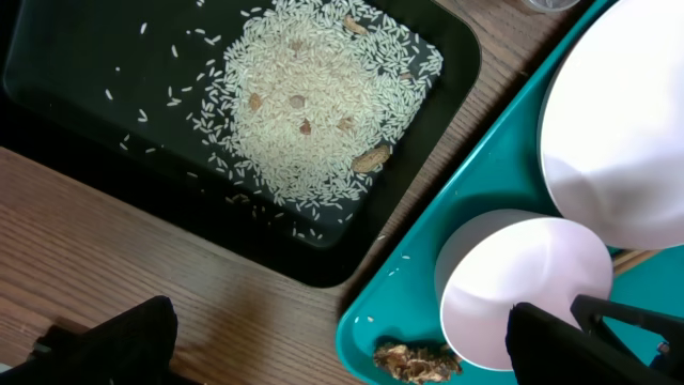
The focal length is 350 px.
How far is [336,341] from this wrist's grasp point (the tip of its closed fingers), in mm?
201

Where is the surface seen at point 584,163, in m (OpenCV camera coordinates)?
(0.175, -0.022, 0.251)

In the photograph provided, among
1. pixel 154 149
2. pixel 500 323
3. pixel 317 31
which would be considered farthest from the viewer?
pixel 500 323

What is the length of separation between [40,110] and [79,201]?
0.215ft

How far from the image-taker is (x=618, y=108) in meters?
0.240

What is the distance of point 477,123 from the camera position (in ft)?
0.805

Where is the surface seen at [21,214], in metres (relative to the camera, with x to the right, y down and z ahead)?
(-0.236, 0.015, 0.252)

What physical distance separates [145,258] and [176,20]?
17.3 cm

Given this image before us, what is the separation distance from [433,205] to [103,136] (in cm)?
23.3

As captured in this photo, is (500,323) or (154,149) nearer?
(154,149)

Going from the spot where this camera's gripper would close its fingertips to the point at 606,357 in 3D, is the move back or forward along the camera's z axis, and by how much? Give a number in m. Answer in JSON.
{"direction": "back", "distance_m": 0.031}

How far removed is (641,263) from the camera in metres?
0.284

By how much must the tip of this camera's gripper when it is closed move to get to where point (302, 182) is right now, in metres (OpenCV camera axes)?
(-0.028, -0.042, 0.154)

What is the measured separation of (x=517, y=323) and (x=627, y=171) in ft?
0.779

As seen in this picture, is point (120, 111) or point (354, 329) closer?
point (120, 111)

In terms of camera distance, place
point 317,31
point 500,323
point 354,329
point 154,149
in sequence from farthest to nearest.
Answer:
point 354,329, point 500,323, point 154,149, point 317,31

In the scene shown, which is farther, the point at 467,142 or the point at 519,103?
the point at 467,142

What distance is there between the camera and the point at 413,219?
0.874 ft

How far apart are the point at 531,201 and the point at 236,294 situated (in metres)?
0.242

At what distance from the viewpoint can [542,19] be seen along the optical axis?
0.226 m

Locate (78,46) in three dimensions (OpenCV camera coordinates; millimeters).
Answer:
(-167, -93, 217)

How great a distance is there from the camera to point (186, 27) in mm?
215

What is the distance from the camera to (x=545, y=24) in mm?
227

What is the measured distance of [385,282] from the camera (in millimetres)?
279

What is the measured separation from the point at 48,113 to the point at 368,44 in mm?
216

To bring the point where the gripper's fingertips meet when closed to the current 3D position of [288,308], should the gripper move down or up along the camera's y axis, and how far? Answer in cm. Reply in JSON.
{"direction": "down", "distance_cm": 6.1}

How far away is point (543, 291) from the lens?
0.862 feet
